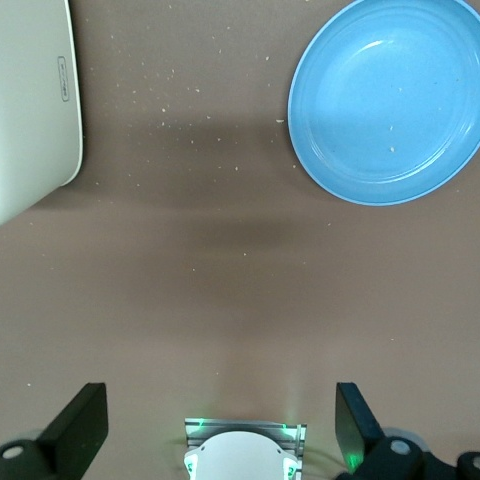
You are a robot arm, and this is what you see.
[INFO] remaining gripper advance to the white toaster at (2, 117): 11.6 centimeters
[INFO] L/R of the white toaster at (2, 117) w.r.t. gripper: Left
